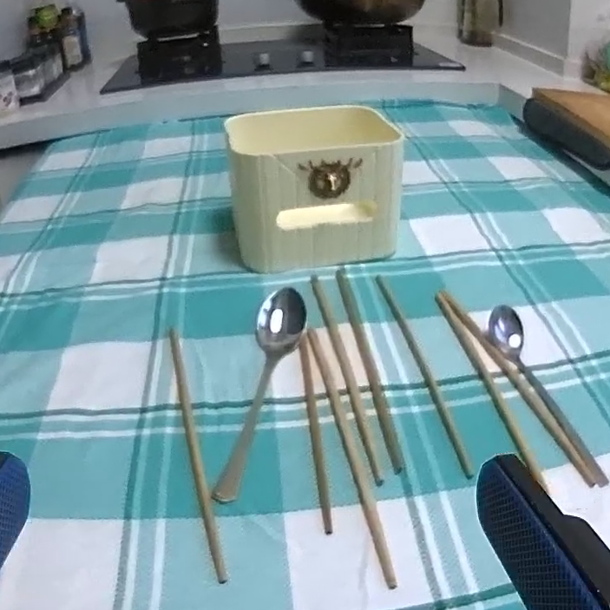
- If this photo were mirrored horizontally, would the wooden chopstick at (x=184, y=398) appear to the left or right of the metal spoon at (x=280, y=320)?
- right
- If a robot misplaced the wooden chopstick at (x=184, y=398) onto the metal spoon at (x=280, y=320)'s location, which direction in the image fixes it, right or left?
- left
